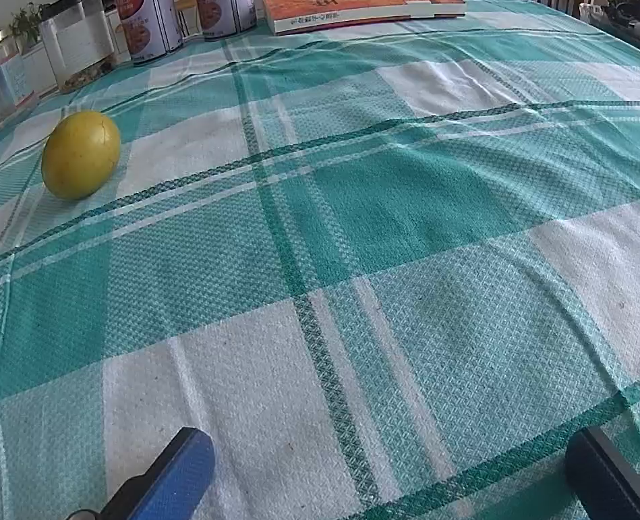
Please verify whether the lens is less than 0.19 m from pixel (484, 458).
Yes
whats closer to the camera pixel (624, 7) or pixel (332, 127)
Pixel (332, 127)
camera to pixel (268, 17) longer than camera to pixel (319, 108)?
Yes
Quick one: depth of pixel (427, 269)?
0.145 m
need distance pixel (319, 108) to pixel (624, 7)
0.701 m
